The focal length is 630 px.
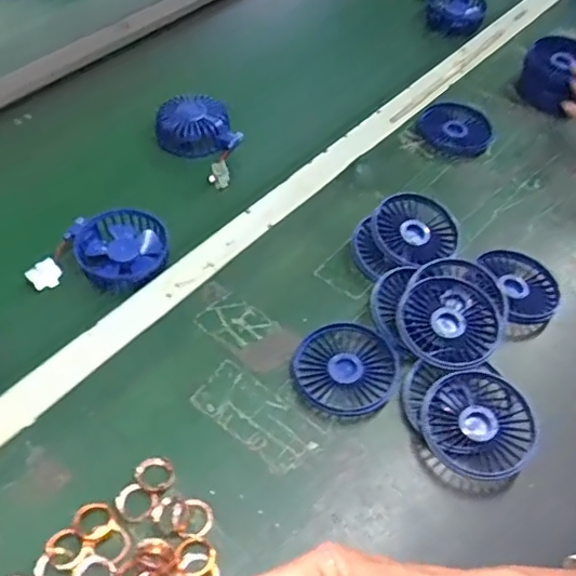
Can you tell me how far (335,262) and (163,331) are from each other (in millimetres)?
180

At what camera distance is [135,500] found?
18.10 inches

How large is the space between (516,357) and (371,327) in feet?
0.458

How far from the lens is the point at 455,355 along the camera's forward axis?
1.743 feet

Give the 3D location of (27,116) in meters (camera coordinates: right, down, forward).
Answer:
(-0.322, -0.212, 0.773)

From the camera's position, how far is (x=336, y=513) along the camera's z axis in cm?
46.8

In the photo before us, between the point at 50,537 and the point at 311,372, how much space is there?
0.760 ft

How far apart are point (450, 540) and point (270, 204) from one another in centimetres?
36.5

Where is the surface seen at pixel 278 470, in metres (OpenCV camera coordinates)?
(-0.008, 0.141, 0.484)

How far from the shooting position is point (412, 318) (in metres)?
0.543

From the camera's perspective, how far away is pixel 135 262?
1.989 ft

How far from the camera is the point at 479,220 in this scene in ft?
2.237

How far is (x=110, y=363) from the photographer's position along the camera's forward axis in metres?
0.526

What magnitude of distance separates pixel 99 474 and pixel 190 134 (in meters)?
0.407

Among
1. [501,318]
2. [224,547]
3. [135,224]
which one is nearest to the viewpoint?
[224,547]

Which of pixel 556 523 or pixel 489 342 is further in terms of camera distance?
pixel 489 342

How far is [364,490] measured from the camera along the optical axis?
48.1 centimetres

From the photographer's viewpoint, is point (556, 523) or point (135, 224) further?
point (135, 224)

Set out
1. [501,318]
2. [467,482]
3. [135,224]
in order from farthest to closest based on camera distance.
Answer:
[135,224] > [501,318] > [467,482]

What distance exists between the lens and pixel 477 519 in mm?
480

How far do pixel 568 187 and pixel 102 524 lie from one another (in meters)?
0.591

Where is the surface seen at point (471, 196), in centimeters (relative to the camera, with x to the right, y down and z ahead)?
(20.1, -10.1, 68.4)

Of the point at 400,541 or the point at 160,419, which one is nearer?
the point at 400,541
